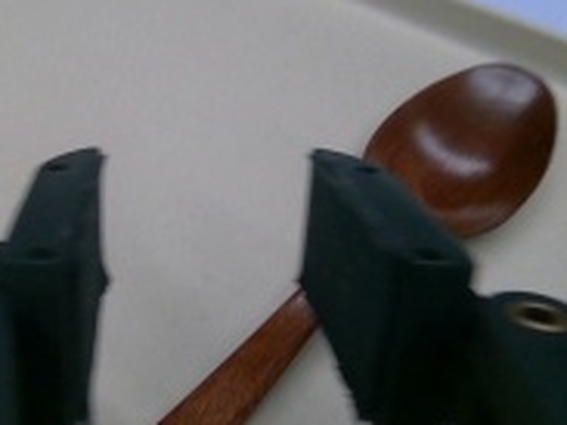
[request] Farther one, the spot at pixel (537,41) or the spoon at pixel (469,141)?
[reply] The spot at pixel (537,41)
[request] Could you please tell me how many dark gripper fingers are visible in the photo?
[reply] Two gripper fingers
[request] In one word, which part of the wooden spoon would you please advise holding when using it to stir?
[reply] Handle
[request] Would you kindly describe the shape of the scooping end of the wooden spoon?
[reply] The scooping end of the spoon is oval.
[request] How far does the spot at pixel (302,392) lie from the point of view of this shot? A rough figure will do. Write numbers in words.
[reply] Sixteen centimetres
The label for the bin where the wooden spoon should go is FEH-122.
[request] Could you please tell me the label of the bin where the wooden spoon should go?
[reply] The wooden spoon should go in the bin labelled FEH-122.
